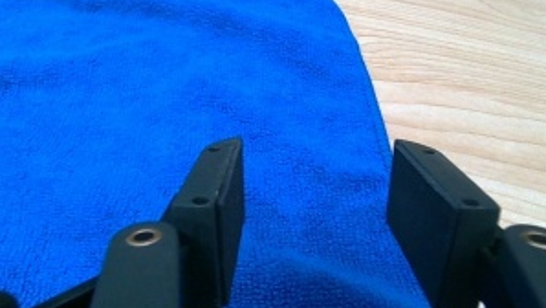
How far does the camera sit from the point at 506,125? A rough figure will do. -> 18 cm
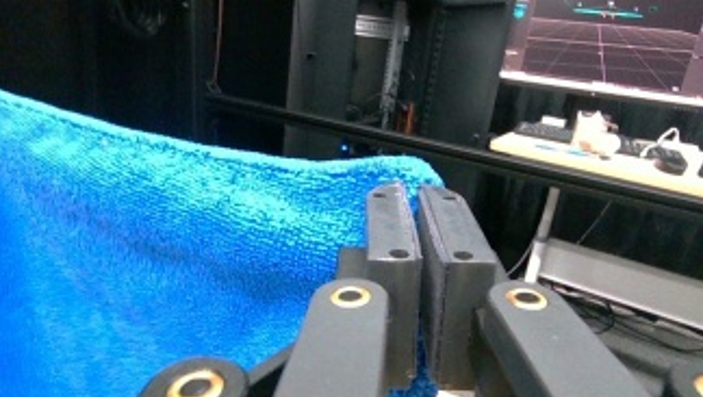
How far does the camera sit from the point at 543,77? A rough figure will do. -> 140 cm
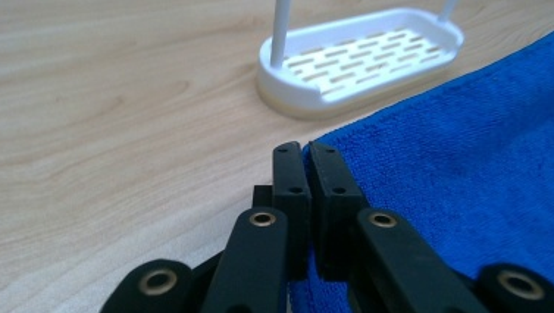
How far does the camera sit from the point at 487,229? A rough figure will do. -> 15 cm
